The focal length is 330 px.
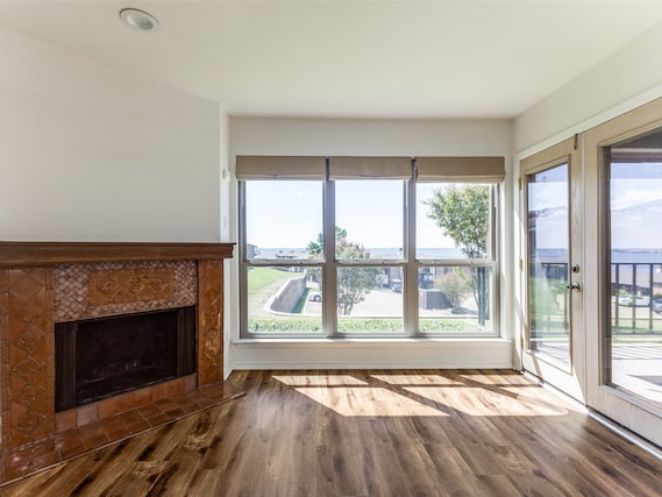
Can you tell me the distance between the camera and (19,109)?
6.66ft

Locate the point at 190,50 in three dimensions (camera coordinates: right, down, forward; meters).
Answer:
(-0.94, -1.31, 2.19)

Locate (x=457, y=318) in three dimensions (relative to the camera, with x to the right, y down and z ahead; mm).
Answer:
(1350, 745, 3621)

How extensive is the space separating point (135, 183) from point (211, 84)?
99 cm

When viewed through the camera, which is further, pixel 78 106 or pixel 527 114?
pixel 527 114

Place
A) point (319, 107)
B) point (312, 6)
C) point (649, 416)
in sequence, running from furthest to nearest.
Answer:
point (319, 107)
point (649, 416)
point (312, 6)

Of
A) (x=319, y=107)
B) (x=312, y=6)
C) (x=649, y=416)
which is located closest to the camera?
(x=312, y=6)

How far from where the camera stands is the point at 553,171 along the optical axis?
116 inches

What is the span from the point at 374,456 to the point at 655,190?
2.36 metres

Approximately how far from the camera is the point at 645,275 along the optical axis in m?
2.18

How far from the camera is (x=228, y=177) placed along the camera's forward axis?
3252 mm

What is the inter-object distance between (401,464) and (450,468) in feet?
0.89

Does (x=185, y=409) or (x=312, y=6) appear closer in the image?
(x=312, y=6)

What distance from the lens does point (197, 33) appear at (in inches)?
79.0

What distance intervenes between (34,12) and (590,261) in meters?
3.91

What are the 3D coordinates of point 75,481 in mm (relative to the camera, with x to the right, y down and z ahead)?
(-1371, 1244, 1741)

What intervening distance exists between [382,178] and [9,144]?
290 cm

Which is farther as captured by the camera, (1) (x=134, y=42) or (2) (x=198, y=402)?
(2) (x=198, y=402)

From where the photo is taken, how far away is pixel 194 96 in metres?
2.84

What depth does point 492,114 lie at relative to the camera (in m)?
3.35

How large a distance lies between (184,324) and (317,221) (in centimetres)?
161

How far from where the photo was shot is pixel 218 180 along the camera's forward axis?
2.95 metres

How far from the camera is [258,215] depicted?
11.4 ft
